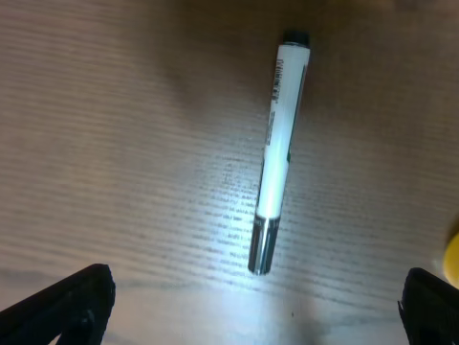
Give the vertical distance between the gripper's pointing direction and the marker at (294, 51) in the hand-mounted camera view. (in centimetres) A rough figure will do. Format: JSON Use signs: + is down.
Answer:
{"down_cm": -6}
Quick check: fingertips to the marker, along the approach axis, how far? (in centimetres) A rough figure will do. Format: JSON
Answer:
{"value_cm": 9}
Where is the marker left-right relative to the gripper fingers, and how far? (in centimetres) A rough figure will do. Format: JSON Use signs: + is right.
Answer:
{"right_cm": 2}
